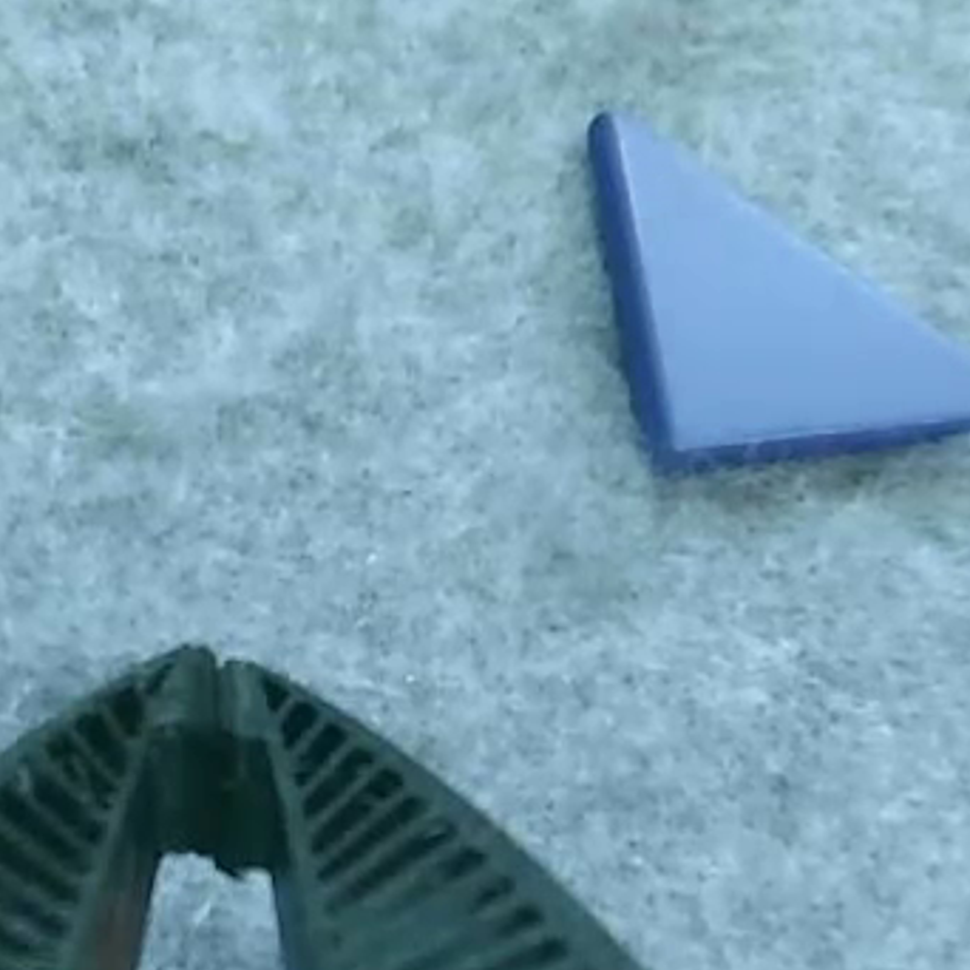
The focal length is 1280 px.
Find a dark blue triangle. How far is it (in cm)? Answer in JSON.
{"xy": [764, 316], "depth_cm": 15.5}
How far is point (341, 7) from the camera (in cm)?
17.2
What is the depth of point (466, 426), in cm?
15.8
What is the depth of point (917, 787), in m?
0.150
